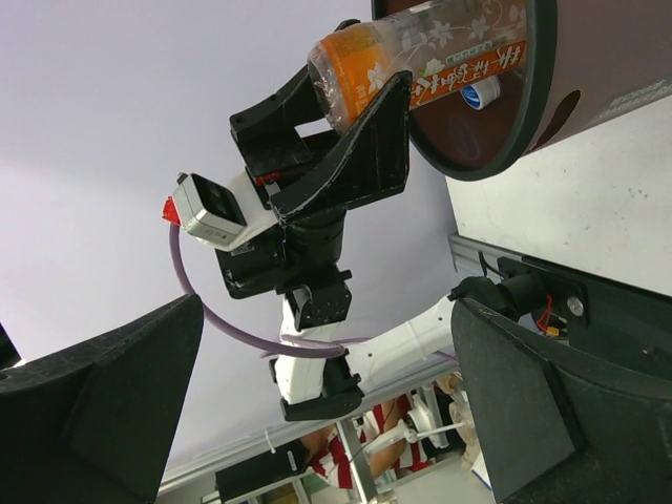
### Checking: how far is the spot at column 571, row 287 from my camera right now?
The spot at column 571, row 287 sits about 58.7 centimeters away.

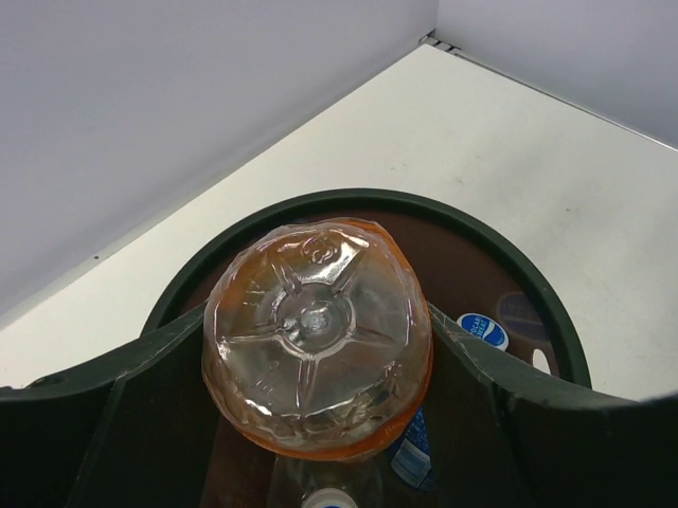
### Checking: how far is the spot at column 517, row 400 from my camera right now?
The spot at column 517, row 400 sits about 6.4 centimeters away.

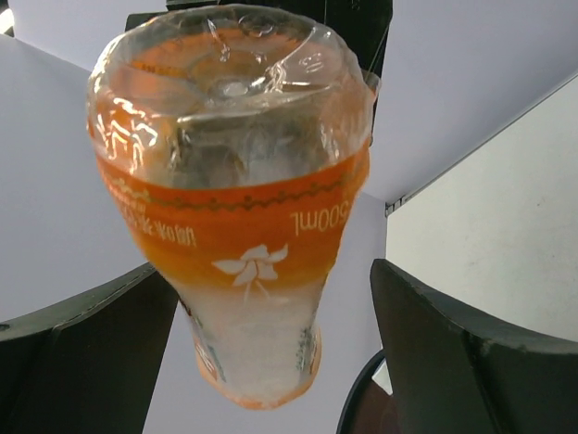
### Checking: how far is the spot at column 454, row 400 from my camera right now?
The spot at column 454, row 400 sits about 7.6 centimeters away.

